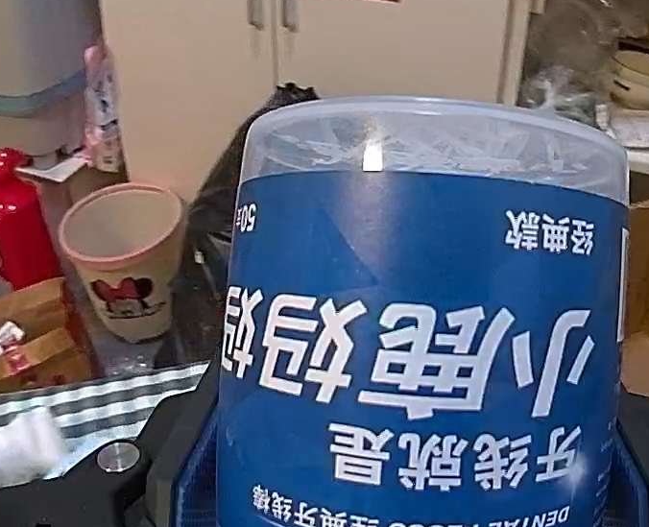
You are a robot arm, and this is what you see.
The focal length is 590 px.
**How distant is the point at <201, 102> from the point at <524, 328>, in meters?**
0.947 meters

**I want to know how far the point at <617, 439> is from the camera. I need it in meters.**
0.080 meters

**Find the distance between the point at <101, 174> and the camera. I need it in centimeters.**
112.2 centimeters

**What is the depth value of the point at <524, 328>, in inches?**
2.4 inches

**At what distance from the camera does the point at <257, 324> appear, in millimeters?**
72 millimeters

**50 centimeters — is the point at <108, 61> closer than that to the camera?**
No

